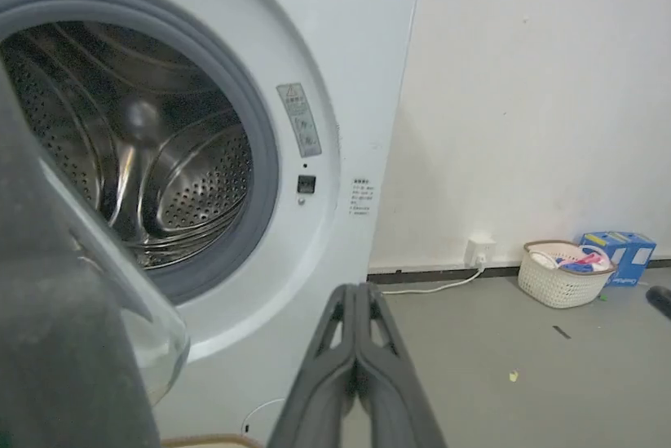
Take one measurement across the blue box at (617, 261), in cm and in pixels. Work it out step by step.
Actual size ~ 21.5 cm
Edges: (617, 232), (617, 286)
Size in pixels = 286 - 232 = 54 px
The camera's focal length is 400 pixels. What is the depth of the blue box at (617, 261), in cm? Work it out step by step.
Depth = focal length * actual size / size in pixels = 400 * 21.5 / 54 = 159.3 cm
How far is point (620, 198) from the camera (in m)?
1.452
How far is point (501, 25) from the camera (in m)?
1.006
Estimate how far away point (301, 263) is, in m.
0.526
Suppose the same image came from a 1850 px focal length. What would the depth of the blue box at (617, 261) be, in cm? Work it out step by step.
Depth = focal length * actual size / size in pixels = 1850 * 21.5 / 54 = 736.6 cm
